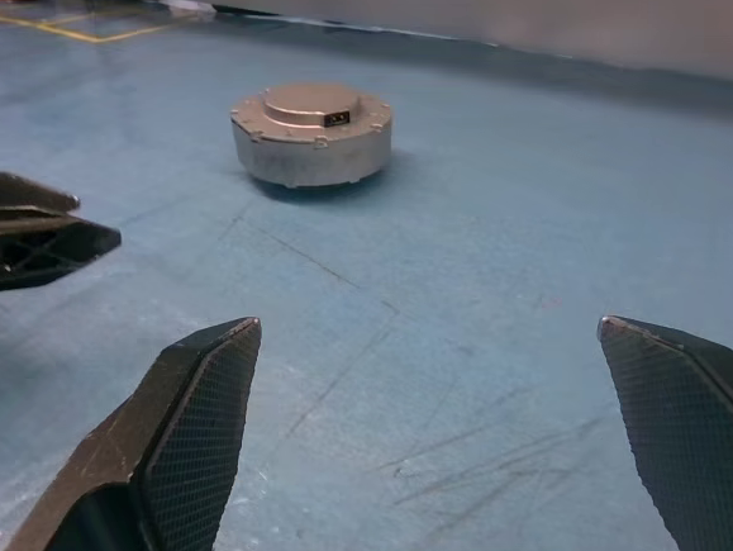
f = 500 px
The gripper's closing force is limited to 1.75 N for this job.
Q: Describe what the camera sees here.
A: A round metal object with a raised cap on top sits on a scuffed blue surface. Two dark gripper fingers with textured inner faces reach in from the bottom corners, and another dark pointed part shows at the left edge. Yellow lines are visible in the upper left, and a pale surface runs along the top.
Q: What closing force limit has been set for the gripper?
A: 1.75 N
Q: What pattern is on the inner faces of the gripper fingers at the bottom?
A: A fine grid
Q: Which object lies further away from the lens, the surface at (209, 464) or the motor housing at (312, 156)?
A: the motor housing at (312, 156)
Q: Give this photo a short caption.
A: Gripper facing a round metal part
